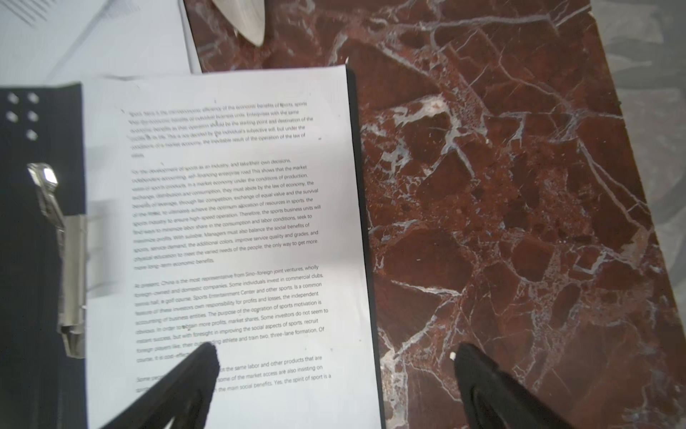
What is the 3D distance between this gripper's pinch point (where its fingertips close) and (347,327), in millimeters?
99

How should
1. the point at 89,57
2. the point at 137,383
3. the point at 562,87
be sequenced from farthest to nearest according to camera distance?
the point at 562,87
the point at 89,57
the point at 137,383

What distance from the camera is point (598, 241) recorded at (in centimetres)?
20.8

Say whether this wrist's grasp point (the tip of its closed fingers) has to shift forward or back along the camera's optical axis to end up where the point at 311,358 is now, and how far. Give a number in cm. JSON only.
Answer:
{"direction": "forward", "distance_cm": 8.9}

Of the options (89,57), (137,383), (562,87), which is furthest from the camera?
(562,87)

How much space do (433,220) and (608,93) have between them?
0.668ft

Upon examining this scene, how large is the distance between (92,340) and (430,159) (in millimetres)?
290

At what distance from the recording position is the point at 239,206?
7.49 inches

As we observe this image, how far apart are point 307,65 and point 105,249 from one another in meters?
0.21

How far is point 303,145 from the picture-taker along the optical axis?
0.20 meters

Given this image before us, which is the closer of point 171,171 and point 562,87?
point 171,171

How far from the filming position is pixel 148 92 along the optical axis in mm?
197

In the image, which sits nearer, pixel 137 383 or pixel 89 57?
pixel 137 383

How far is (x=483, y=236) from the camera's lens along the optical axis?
0.20 m

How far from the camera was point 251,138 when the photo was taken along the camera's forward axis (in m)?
0.20

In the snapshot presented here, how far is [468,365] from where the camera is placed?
0.09 m

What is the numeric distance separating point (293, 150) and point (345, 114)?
0.175ft

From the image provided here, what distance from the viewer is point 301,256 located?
19.0cm

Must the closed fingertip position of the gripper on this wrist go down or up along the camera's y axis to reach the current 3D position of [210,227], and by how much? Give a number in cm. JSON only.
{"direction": "up", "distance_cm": 4.2}

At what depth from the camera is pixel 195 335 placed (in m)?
0.18

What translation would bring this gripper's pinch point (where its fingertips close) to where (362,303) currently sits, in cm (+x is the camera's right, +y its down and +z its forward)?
(2.3, 1.4, 9.7)

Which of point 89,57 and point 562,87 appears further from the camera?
point 562,87

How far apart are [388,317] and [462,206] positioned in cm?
10.7

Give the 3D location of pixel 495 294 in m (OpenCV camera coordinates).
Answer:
(0.133, 0.060, 0.199)

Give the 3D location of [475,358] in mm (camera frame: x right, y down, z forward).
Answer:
(48, 45, 82)

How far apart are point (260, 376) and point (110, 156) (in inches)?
7.67

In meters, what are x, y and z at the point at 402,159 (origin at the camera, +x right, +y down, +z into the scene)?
(0.058, -0.045, 0.206)
